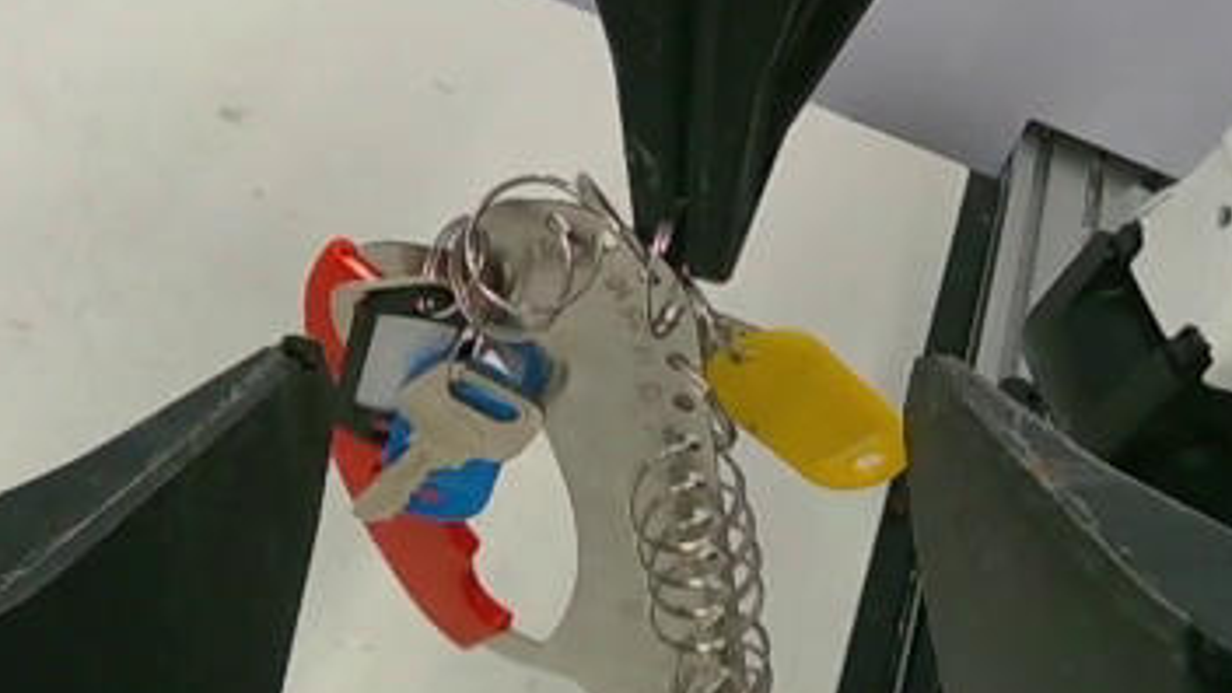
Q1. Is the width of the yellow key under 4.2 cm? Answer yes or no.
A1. Yes.

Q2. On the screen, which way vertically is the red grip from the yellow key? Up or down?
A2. down

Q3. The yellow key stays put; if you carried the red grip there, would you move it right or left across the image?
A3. right

